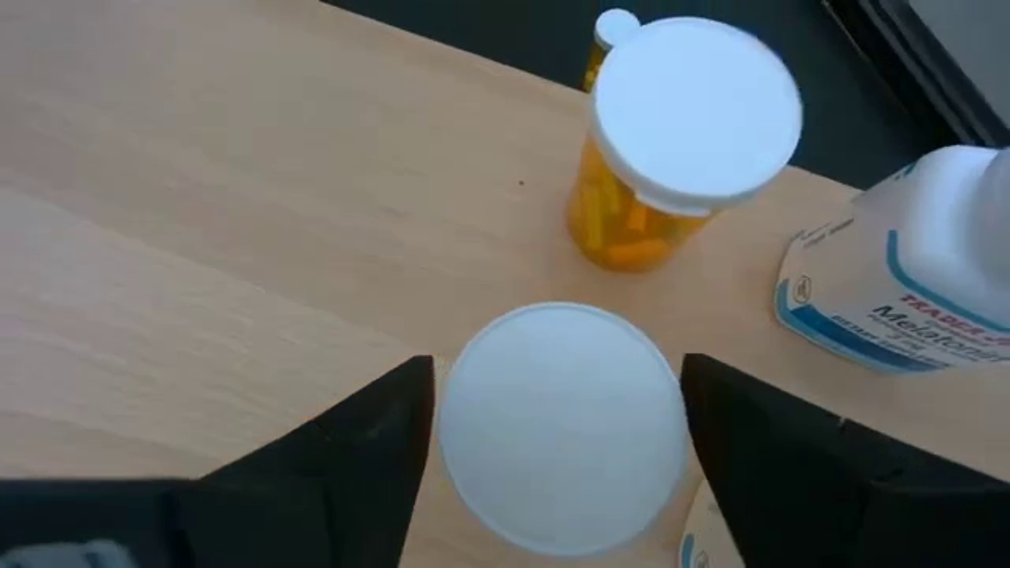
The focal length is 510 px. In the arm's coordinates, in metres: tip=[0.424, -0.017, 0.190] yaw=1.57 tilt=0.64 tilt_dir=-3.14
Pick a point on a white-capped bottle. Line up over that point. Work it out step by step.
White-capped bottle: at (561, 426)
Going straight down, the gripper lands at: (556, 374)
Offset right in the image ~ 0.000 m
Offset up in the image ~ -0.011 m
Image right, in the arm's axes = (cos(yaw), sin(yaw)) = (cos(1.57), sin(1.57)) = (0.001, 1.000)
Image up, in the arm's axes = (-sin(yaw), cos(yaw)) = (-1.000, 0.001)
Move = offset right * image right + offset up * image up = 0.000 * (0.001, 1.000) + (-0.011) * (-1.000, 0.001) = (0.011, 0.000) m
Goal = tip + move = (0.424, -0.017) + (0.011, 0.000) = (0.435, -0.017) m
Distance to move = sqrt(0.011**2 + 0.000**2) = 0.011 m
Lined up before moving (within 0.02 m)? 0.011 < 0.02, so yes
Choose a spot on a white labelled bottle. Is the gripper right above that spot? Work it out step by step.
White labelled bottle: at (916, 269)
Going straight down, the gripper lands at: (556, 374)
Offset right in the image ~ 0.080 m
Offset up in the image ~ 0.023 m
Image right, in the arm's axes = (cos(yaw), sin(yaw)) = (cos(1.57), sin(1.57)) = (0.001, 1.000)
Image up, in the arm's axes = (-sin(yaw), cos(yaw)) = (-1.000, 0.001)
Move = offset right * image right + offset up * image up = 0.080 * (0.001, 1.000) + 0.023 * (-1.000, 0.001) = (-0.023, 0.080) m
Goal = tip + move = (0.424, -0.017) + (-0.023, 0.080) = (0.401, 0.063) m
Distance to move = sqrt((-0.023)**2 + 0.080**2) = 0.083 m
Lined up (within 0.02 m)? 0.083 >= 0.02, so no
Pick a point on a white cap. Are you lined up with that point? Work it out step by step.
White cap: at (671, 150)
Going straight down, the gripper lands at: (556, 374)
Offset right in the image ~ 0.024 m
Offset up in the image ~ 0.045 m
Image right, in the arm's axes = (cos(yaw), sin(yaw)) = (cos(1.57), sin(1.57)) = (0.001, 1.000)
Image up, in the arm's axes = (-sin(yaw), cos(yaw)) = (-1.000, 0.001)
Move = offset right * image right + offset up * image up = 0.024 * (0.001, 1.000) + 0.045 * (-1.000, 0.001) = (-0.045, 0.024) m
Goal = tip + move = (0.424, -0.017) + (-0.045, 0.024) = (0.379, 0.007) m
Distance to move = sqrt((-0.045)**2 + 0.024**2) = 0.051 m
Lined up (within 0.02 m)? 0.051 >= 0.02, so no
